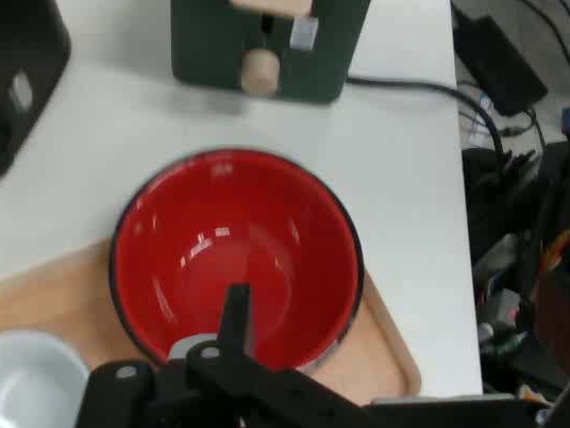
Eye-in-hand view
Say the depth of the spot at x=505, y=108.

48.2 in

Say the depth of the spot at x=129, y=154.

18.9 in

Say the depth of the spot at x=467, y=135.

47.5 in

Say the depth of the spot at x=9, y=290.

16.9 in

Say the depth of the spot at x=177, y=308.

17.0 in

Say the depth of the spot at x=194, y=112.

19.8 in

